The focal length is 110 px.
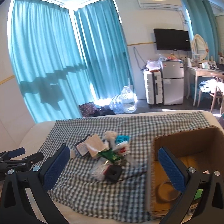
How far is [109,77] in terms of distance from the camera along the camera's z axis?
2.214 m

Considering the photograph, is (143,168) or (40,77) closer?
(143,168)

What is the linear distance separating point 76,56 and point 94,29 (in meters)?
0.738

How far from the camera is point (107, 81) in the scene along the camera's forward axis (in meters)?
2.271

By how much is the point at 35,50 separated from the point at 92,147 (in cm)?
132.1

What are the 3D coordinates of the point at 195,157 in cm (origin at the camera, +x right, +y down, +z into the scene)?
(34.4, 18.1, 30.7)

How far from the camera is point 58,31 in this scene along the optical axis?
1248 millimetres

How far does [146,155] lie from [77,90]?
5.804ft

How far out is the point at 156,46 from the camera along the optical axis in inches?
61.68

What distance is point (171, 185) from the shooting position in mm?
260

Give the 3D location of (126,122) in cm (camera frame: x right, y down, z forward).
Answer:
(8.0, 5.6, 60.0)

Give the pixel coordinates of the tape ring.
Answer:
(167, 190)

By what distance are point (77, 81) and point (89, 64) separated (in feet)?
1.726

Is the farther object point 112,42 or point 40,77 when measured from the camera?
point 112,42

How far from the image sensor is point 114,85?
2.280 m

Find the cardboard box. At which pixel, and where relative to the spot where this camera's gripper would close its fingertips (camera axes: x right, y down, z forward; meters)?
(200, 138), offset (0.311, 0.049, 0.144)

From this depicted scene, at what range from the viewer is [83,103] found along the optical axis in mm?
2073

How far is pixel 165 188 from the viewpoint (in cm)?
25.9

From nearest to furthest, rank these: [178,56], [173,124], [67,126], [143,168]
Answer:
[143,168], [173,124], [67,126], [178,56]
